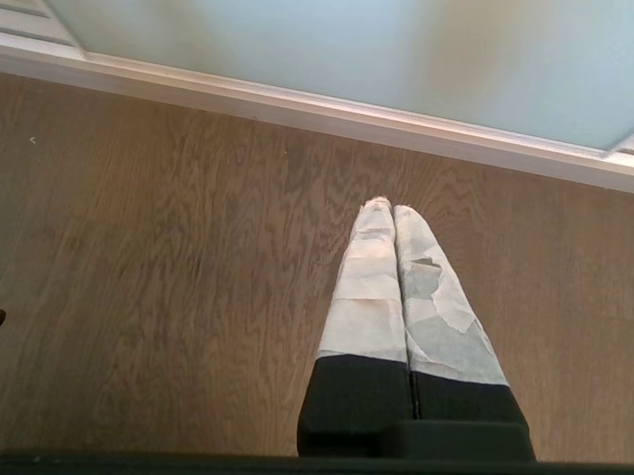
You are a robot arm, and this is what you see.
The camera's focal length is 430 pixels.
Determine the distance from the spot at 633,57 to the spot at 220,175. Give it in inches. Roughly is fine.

About 24in

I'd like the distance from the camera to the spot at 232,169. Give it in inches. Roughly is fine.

About 29in

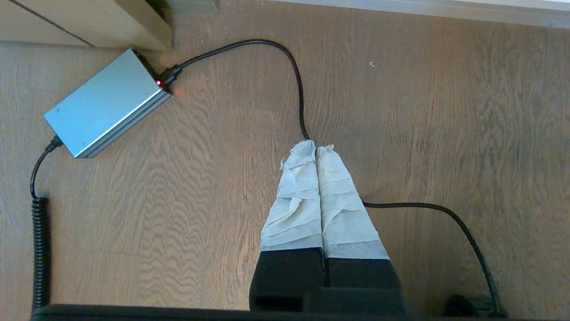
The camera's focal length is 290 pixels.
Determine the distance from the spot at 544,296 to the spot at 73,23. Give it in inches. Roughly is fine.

About 41in

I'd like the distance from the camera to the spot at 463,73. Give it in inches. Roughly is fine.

About 24in

